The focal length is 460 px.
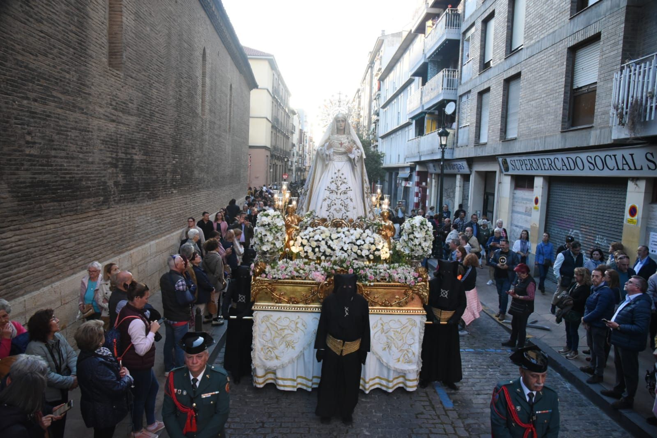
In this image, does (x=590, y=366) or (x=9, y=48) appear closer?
(x=9, y=48)

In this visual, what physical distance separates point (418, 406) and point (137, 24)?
9.42 m

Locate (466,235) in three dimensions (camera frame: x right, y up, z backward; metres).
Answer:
(3.64, -0.44, -12.11)

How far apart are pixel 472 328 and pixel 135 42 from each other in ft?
30.8

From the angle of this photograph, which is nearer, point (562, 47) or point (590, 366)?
point (590, 366)

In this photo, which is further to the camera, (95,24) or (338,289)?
(95,24)

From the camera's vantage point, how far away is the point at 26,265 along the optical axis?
623 centimetres

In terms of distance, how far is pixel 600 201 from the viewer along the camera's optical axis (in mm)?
11562

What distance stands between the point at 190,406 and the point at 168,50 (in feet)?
36.8

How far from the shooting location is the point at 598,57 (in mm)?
11391

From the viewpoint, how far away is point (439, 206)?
1747 centimetres

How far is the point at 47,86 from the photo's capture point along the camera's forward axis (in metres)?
6.55

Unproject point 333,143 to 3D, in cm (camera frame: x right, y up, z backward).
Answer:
(10, 147, -893)

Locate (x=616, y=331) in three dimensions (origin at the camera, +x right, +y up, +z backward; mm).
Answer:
(3732, -1459, -5949)

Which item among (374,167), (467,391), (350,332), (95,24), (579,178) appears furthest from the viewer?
(374,167)

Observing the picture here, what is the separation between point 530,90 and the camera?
1459 cm

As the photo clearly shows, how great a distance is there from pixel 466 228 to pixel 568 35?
591 centimetres

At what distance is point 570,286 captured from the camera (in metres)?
9.13

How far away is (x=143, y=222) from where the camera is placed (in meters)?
11.0

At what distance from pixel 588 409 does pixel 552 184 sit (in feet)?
29.9

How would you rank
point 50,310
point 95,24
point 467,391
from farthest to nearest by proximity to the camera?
point 95,24 → point 467,391 → point 50,310

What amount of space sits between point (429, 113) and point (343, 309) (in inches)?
893

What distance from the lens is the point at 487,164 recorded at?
18.5m
